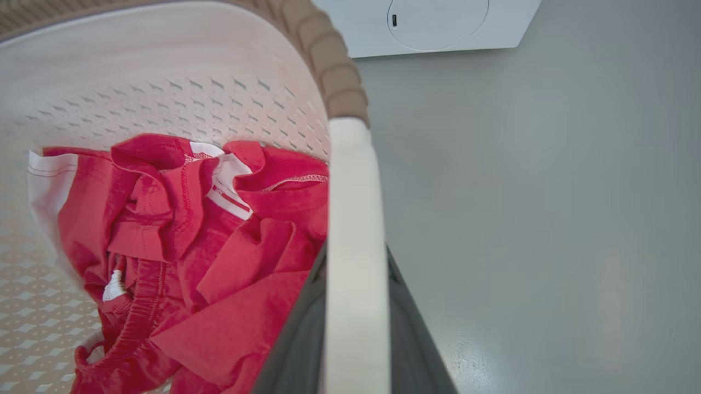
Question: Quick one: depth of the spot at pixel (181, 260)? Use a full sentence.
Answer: Relative to the camera, the spot at pixel (181, 260) sits at a depth of 17.9 cm.

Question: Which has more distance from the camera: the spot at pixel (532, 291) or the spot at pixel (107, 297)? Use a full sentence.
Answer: Of the spot at pixel (107, 297) and the spot at pixel (532, 291), the more distant from the viewpoint is the spot at pixel (107, 297).

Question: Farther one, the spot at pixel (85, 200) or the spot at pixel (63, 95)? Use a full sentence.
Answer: Comparing the spot at pixel (85, 200) with the spot at pixel (63, 95), the object at greater depth is the spot at pixel (85, 200).

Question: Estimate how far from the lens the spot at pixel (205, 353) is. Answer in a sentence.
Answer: The camera's distance to the spot at pixel (205, 353) comes out to 15.3 cm.

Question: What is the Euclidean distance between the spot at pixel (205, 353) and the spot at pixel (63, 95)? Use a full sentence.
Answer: distance from the spot at pixel (205, 353) to the spot at pixel (63, 95) is roughly 16.3 cm

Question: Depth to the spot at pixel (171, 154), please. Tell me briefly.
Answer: The depth of the spot at pixel (171, 154) is 18.2 cm.

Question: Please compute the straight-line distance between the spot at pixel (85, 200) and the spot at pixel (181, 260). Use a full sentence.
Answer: The distance of the spot at pixel (85, 200) from the spot at pixel (181, 260) is about 8.2 cm.

